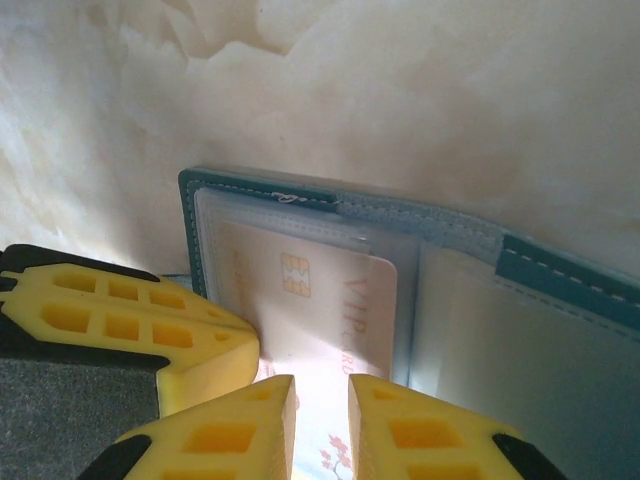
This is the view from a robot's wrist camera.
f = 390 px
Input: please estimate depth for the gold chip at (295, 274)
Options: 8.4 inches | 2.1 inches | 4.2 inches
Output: 4.2 inches
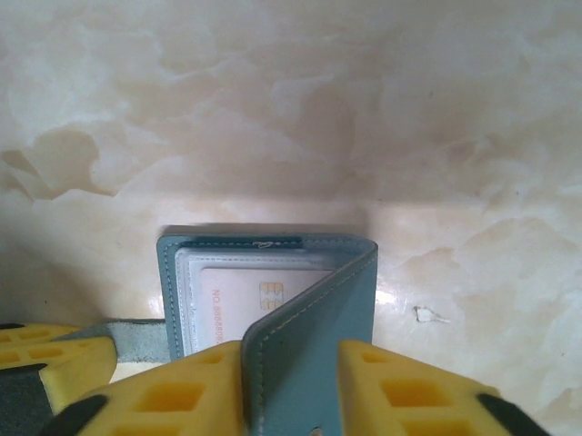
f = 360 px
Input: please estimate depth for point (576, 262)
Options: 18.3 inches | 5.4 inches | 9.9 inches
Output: 5.4 inches
